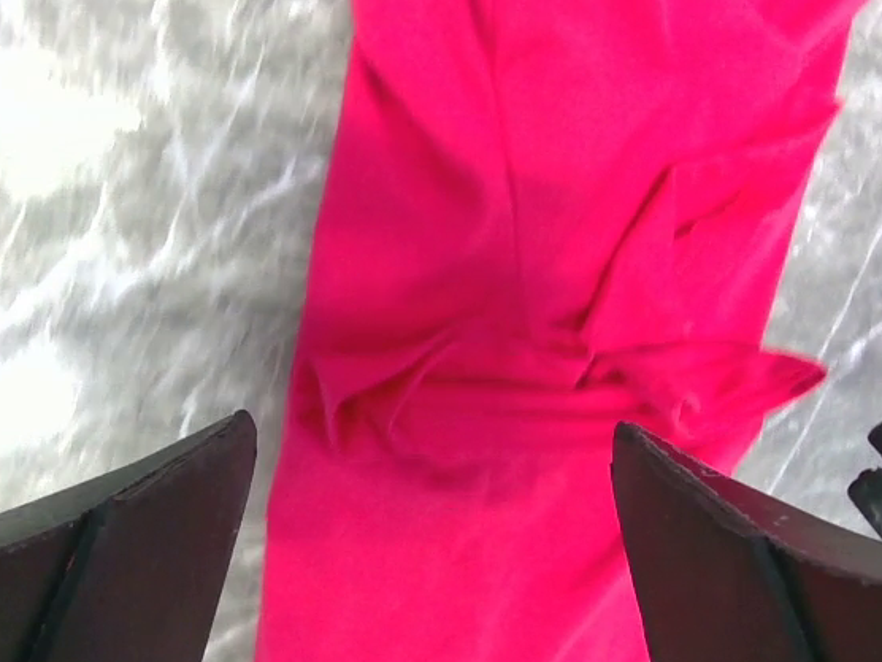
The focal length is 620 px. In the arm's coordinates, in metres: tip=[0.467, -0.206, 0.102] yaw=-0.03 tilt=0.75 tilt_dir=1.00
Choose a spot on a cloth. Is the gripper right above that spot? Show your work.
Cloth: pixel (573, 157)
Where the gripper would land: (349, 363)
Gap right in the picture ≈ 0.083 m
Gap up in the picture ≈ 0.070 m
Picture right, in the arm's axes = (cos(yaw), sin(yaw)) = (cos(-0.03), sin(-0.03)) = (1.000, -0.030)
Picture up, in the arm's axes = (-sin(yaw), cos(yaw)) = (0.030, 1.000)
Move = gap right × picture right + gap up × picture up = 0.083 × (1.000, -0.030) + 0.070 × (0.030, 1.000) = (0.085, 0.068) m
Target = tip + move = (0.467, -0.206) + (0.085, 0.068) = (0.552, -0.138) m
Distance to move = √(0.085² + 0.068²) = 0.109 m
Lined up (within 0.02 m)? 0.109 ≥ 0.02, so no
